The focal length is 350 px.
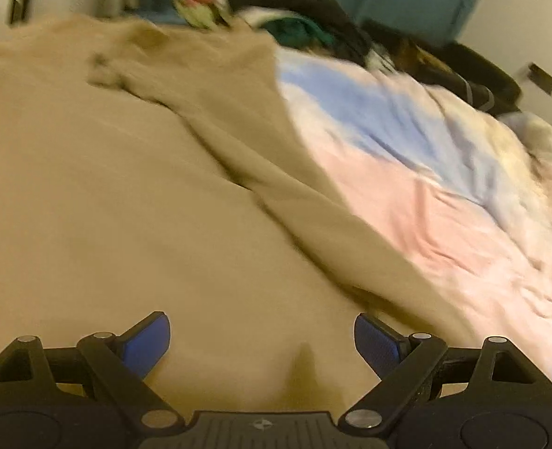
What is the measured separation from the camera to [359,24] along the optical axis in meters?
1.488

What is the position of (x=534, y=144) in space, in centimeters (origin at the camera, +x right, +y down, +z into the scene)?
(74.6, -23.6, 77.7)

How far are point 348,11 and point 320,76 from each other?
1.306 meters

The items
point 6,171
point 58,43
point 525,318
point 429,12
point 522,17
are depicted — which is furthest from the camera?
point 429,12

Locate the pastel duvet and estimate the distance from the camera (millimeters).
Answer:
[446, 198], 389 millimeters

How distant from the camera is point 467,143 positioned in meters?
0.517

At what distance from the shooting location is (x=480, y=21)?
148.3 centimetres

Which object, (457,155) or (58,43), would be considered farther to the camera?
(457,155)

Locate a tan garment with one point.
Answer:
(82,207)

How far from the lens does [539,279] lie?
1.155 feet

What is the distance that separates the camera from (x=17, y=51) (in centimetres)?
30.9

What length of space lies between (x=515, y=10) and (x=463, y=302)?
191.6 cm

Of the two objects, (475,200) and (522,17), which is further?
(522,17)

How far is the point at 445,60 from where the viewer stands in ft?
5.231

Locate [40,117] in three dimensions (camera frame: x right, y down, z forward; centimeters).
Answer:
(-21.4, -9.9, 25.3)

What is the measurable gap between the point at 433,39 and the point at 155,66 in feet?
6.259

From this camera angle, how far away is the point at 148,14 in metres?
1.079

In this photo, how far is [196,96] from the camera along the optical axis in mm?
328

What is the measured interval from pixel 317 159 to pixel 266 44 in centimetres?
24.9
